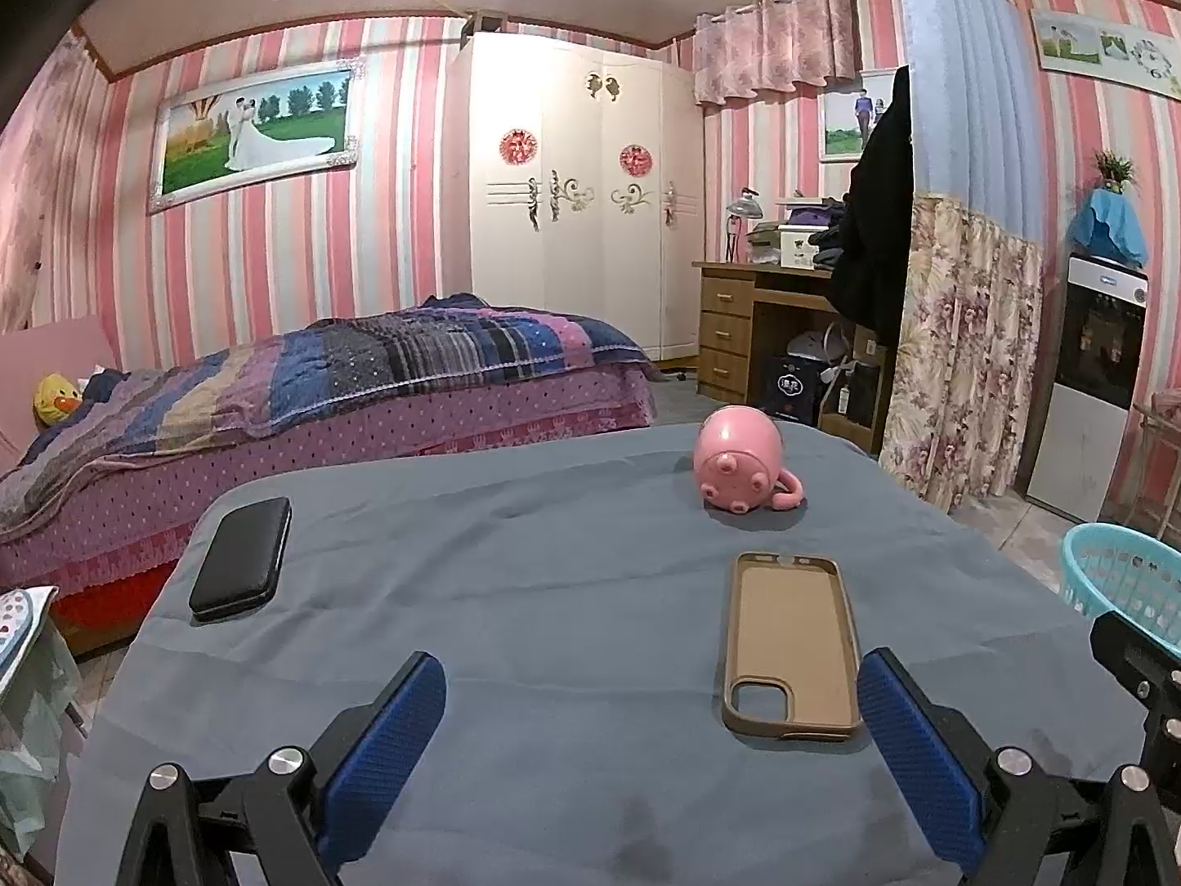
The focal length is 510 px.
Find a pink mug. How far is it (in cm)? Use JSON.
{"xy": [740, 472], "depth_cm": 39.8}
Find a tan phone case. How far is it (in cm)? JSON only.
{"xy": [791, 616], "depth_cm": 29.8}
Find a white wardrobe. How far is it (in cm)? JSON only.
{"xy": [573, 151], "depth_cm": 226.4}
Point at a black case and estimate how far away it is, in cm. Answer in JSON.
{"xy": [241, 565], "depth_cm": 30.3}
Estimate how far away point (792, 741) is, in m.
0.219
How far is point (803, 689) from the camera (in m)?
0.247
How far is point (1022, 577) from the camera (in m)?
0.331
